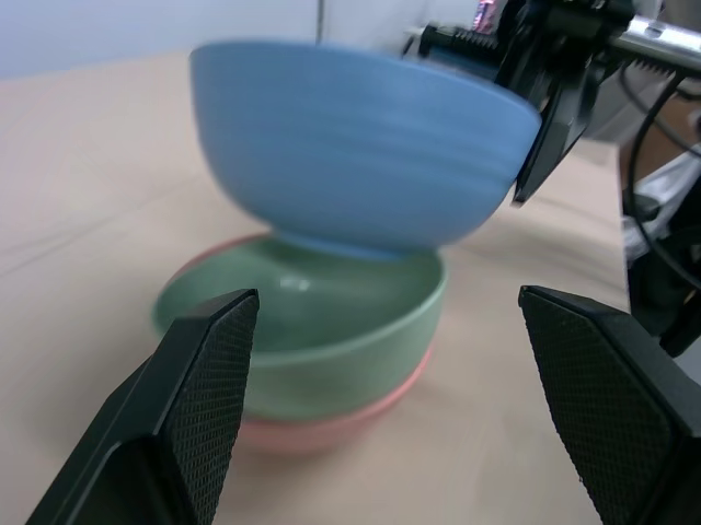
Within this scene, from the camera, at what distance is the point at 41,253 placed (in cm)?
29.9

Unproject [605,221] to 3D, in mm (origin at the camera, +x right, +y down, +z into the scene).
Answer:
(252, -42, 425)

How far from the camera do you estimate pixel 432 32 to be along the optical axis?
225mm

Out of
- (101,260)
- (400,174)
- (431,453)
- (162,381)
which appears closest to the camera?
(162,381)

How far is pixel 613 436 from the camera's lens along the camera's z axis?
6.6cm

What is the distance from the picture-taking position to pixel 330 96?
13.1 cm

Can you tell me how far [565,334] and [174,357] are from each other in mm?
70

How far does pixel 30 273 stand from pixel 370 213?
0.830ft

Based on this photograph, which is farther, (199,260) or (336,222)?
(199,260)

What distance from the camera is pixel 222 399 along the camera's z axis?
0.08 m

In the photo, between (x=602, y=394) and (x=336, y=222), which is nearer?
(x=602, y=394)

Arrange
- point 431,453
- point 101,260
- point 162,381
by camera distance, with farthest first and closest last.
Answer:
point 101,260
point 431,453
point 162,381

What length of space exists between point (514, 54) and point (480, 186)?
0.264 feet

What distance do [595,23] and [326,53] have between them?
0.394 feet

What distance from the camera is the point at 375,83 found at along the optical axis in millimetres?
127

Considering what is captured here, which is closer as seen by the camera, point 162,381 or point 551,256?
point 162,381

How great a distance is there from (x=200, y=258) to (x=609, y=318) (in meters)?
0.19

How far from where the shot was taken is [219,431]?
7.4 centimetres

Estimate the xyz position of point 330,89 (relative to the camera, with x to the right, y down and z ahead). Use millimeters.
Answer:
(-6, -53, 130)

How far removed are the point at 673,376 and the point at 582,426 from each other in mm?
19

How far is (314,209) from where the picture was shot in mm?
155

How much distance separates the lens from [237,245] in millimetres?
235

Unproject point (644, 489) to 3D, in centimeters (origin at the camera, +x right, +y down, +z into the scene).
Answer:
(4.2, 3.2, 6.0)
